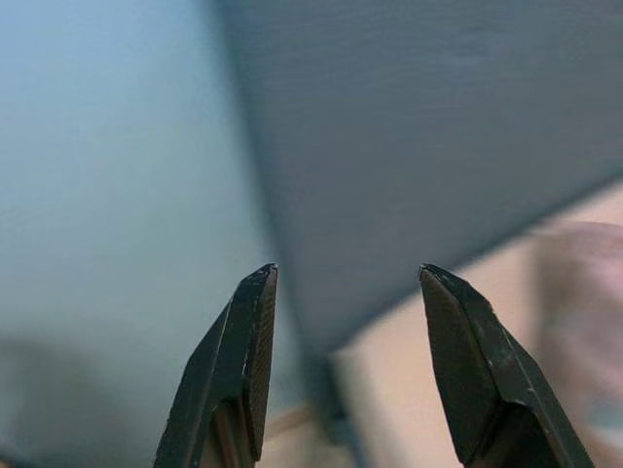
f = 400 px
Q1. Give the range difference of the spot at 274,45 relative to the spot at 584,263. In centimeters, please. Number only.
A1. -8.0

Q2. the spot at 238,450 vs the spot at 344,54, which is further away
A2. spot at 344,54

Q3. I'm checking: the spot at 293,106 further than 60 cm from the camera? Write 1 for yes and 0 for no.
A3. 0

